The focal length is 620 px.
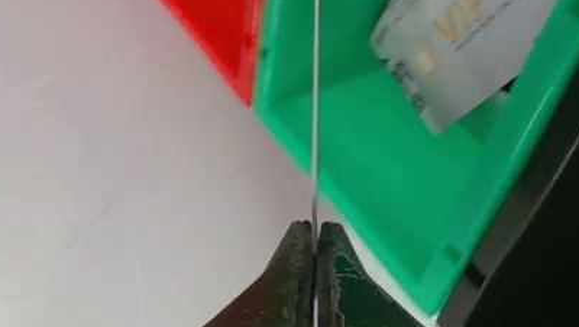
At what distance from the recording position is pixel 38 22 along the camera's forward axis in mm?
350

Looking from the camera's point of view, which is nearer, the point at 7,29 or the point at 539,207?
the point at 539,207

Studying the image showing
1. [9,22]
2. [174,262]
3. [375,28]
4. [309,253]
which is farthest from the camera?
[174,262]

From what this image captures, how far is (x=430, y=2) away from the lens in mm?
231

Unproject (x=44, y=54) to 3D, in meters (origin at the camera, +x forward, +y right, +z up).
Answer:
(0.352, -0.136, 0.061)

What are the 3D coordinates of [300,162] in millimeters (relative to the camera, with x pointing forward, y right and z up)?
(260, 5, 0)

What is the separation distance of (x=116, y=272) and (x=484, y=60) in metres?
0.260

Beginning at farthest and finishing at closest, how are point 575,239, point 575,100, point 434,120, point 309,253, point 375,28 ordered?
1. point 375,28
2. point 434,120
3. point 575,239
4. point 575,100
5. point 309,253

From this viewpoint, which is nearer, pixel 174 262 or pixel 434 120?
pixel 434 120

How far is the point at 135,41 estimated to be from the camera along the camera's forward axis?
377mm

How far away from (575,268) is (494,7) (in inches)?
3.71

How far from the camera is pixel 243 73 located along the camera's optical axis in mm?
271

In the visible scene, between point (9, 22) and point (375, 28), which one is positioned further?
point (9, 22)

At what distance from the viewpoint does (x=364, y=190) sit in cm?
24.0

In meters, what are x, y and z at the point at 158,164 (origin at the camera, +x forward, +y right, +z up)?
(0.390, -0.080, 0.000)

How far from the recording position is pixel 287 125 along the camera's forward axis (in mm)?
264

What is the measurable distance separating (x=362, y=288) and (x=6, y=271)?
0.305 m

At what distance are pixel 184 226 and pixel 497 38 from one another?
0.250m

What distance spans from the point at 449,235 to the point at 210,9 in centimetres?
17.7

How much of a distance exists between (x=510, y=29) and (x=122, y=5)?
245mm

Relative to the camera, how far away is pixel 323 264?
111 millimetres

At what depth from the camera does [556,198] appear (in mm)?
160

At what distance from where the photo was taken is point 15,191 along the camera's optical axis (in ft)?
1.148
